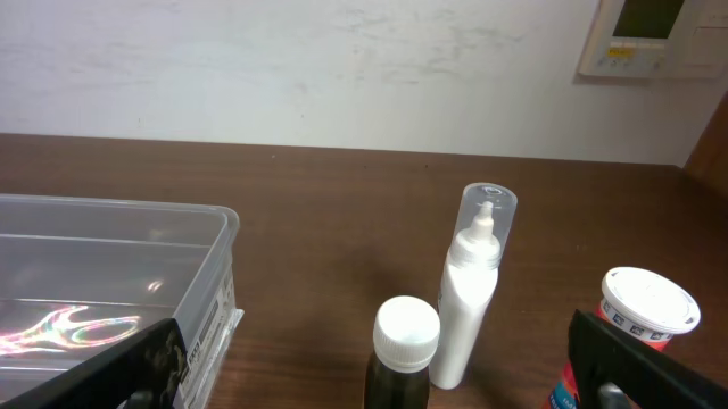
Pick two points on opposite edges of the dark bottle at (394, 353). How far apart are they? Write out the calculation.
True size ≈ 2.5 cm
Endpoints: (374, 350), (430, 359)
Size in the image = sqrt((430 - 374)^2 + (359 - 350)^2) = 57 px
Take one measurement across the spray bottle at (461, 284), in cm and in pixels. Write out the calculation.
True size ≈ 3.0 cm
Endpoints: (441, 279), (493, 293)
Size in the image = sqrt((493 - 441)^2 + (293 - 279)^2) = 54 px
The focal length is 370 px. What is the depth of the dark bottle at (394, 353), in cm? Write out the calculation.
Depth = focal length * true size / size in the image = 370 * 2.5 / 57 = 16.2 cm
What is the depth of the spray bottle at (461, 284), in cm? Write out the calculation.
Depth = focal length * true size / size in the image = 370 * 3.0 / 54 = 20.6 cm
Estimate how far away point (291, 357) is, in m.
0.27
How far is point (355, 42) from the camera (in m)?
0.53
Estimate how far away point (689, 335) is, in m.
0.31
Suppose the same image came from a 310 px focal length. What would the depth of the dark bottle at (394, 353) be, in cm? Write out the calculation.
Depth = focal length * true size / size in the image = 310 * 2.5 / 57 = 13.6 cm
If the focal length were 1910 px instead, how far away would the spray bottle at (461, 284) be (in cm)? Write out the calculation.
Depth = focal length * true size / size in the image = 1910 * 3.0 / 54 = 106.1 cm
